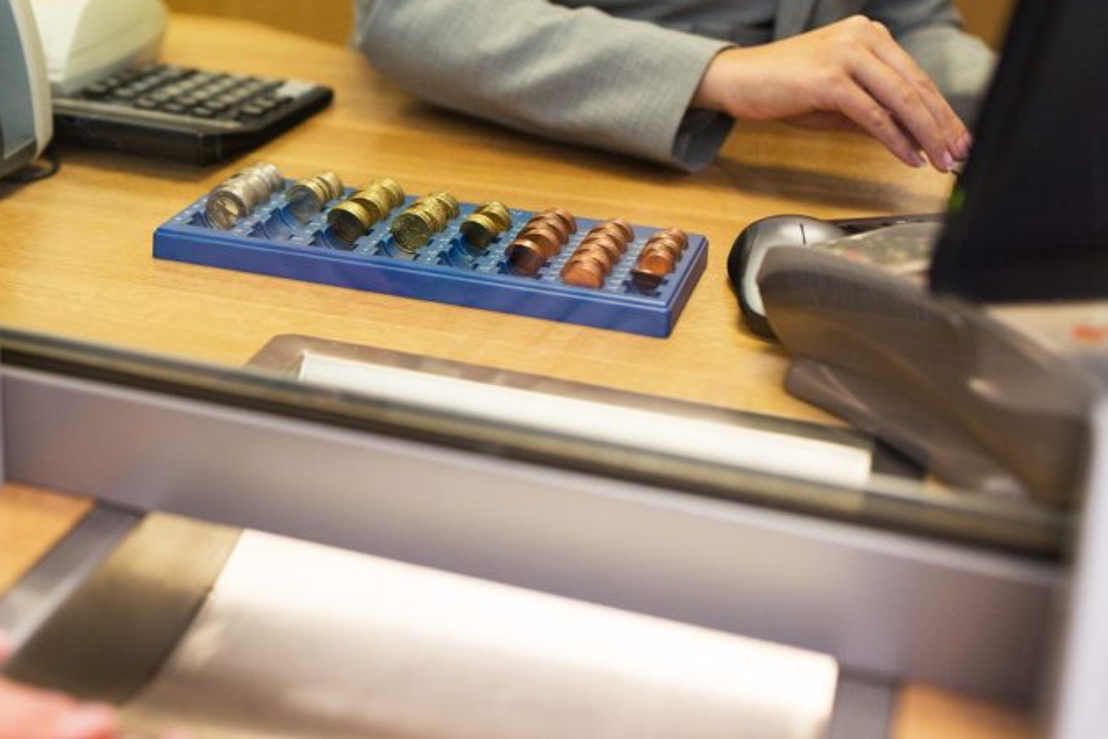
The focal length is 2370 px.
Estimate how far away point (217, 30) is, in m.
1.67
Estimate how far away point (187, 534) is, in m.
1.15
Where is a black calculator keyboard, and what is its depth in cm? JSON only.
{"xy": [182, 110], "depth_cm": 152.9}
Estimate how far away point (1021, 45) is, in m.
0.97
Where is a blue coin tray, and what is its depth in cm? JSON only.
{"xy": [436, 266], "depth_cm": 126.7}
